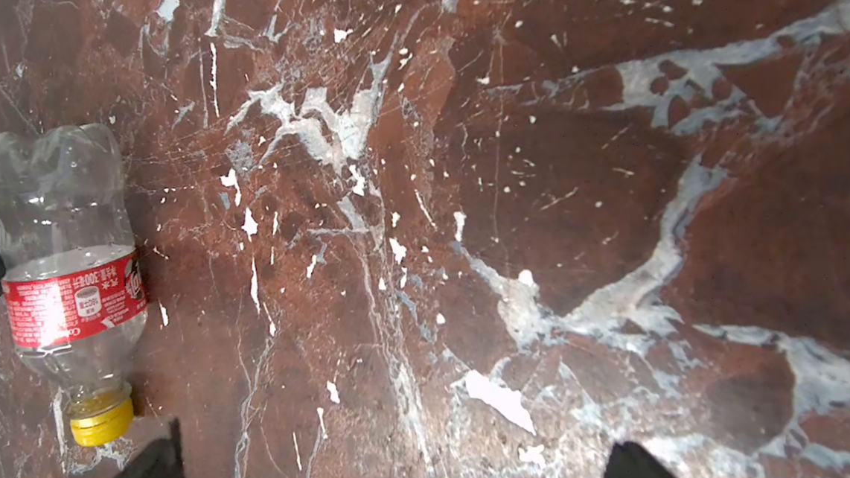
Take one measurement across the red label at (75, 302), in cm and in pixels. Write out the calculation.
Actual size ≈ 3.0 cm
Opposite edges: (69, 275), (83, 337)
Size in the image = √((83 - 69)² + (337 - 275)²) = 64 px
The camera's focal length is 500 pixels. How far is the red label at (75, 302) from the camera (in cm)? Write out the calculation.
Distance = focal length × actual size / size in the image = 500 × 3.0 / 64 = 23.4 cm
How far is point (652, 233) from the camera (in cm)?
15.2
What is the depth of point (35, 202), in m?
0.239
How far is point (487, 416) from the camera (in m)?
0.180
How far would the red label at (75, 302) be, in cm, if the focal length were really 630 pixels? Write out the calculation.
Distance = focal length × actual size / size in the image = 630 × 3.0 / 64 = 29.5 cm
